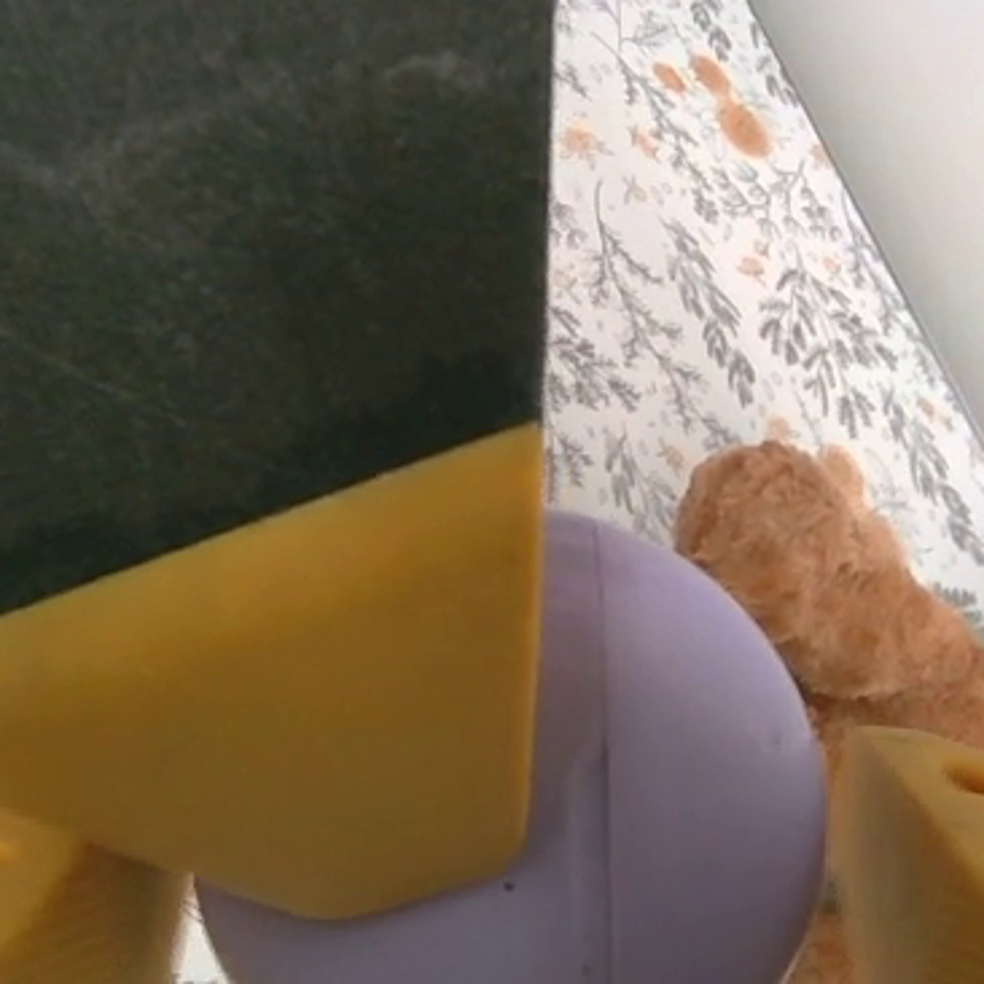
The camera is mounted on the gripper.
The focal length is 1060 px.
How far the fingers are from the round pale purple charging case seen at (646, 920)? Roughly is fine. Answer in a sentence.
Right now, the round pale purple charging case seen at (646, 920) is 2 centimetres from the gripper tips.

